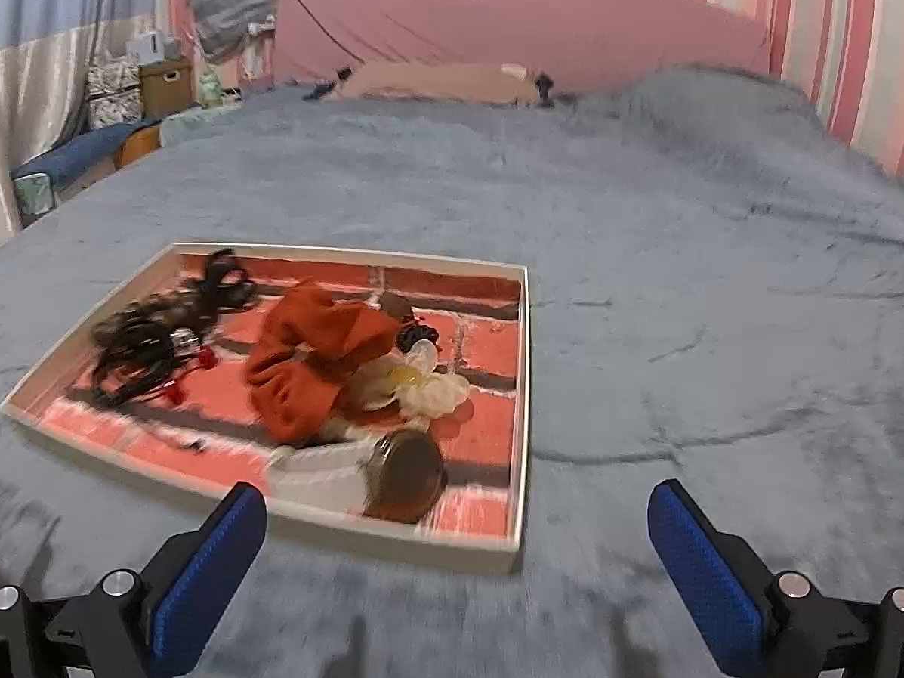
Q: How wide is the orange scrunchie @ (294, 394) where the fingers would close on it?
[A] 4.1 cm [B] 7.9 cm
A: [B]
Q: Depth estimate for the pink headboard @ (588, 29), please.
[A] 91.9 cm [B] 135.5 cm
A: [B]
